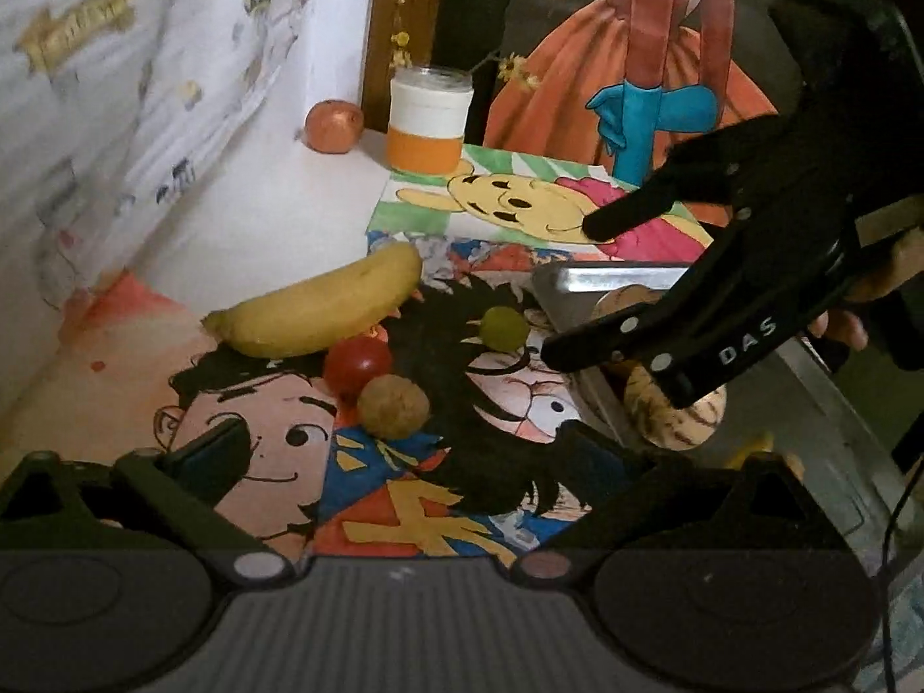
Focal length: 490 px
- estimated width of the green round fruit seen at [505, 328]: 2.8 centimetres
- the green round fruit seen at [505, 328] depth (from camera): 25.6 centimetres
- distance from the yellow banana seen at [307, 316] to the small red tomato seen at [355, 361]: 3.7 centimetres
